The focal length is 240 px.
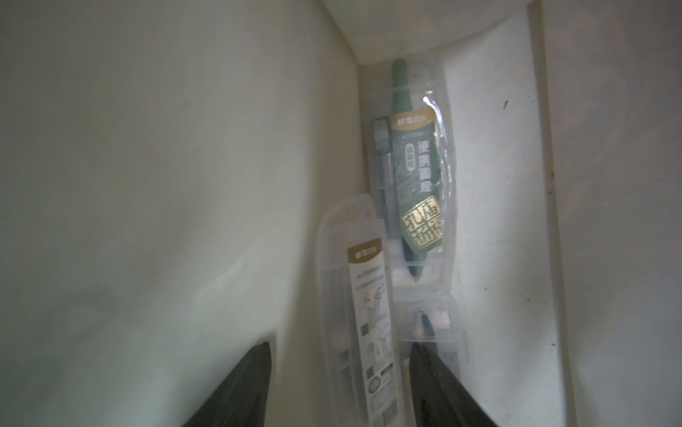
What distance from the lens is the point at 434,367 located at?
7.8 centimetres

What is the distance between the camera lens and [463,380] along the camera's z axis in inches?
8.47

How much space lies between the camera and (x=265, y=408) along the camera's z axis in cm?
9.2
